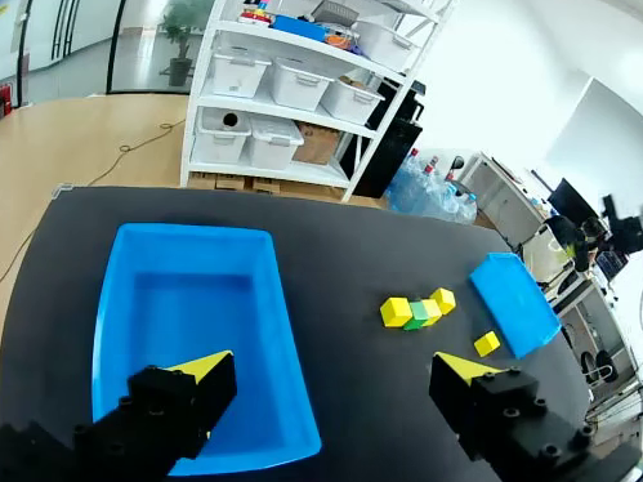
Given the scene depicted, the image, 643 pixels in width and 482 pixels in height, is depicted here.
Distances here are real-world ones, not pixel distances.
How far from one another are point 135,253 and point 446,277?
516 millimetres

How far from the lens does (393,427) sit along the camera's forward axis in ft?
0.815

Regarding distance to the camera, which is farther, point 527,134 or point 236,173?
point 527,134

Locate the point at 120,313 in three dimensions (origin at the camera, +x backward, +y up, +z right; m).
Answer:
(-0.204, -0.067, -0.196)

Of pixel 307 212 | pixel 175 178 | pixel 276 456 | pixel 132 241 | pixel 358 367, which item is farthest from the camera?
pixel 175 178

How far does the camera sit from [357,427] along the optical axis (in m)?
0.239

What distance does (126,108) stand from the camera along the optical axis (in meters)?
1.742

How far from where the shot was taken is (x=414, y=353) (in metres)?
0.336

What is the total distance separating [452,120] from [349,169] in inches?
43.10

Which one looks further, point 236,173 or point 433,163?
point 433,163

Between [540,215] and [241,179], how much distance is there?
2.144 meters

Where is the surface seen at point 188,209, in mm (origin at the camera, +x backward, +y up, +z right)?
(-367, 49, -197)

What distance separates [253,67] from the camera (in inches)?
44.35

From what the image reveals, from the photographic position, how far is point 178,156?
1563 mm

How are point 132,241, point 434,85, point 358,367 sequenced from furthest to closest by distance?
point 434,85 > point 358,367 > point 132,241

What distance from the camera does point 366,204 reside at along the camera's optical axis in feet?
6.464

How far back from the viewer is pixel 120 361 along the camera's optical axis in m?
0.181

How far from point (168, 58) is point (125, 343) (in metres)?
2.568

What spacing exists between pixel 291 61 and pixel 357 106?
0.509 metres

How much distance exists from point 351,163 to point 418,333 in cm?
170.7

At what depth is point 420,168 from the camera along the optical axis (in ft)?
6.338

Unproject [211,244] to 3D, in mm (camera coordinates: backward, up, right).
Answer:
(-275, -2, -117)

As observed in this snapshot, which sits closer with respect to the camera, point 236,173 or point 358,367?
point 358,367
